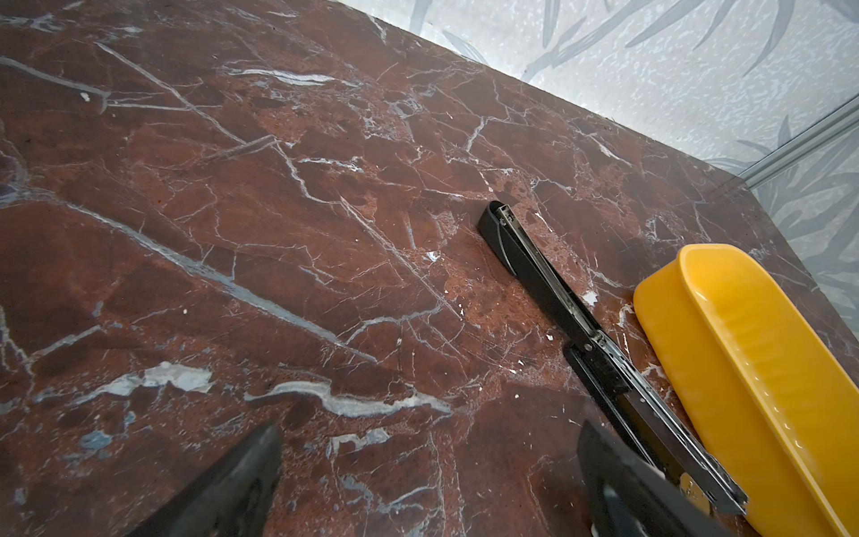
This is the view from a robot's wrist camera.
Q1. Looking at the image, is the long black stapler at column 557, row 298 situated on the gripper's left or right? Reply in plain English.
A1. Aligning the TCP with the long black stapler at column 557, row 298 requires a shift to the right.

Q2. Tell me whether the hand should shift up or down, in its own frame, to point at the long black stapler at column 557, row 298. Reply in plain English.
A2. In the gripper's own frame, pointing straight at the long black stapler at column 557, row 298 requires the gripper to move down.

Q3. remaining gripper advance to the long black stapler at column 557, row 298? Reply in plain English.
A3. Projected onto the approach axis, the distance from the fingertips to the long black stapler at column 557, row 298 comes to 157 mm.

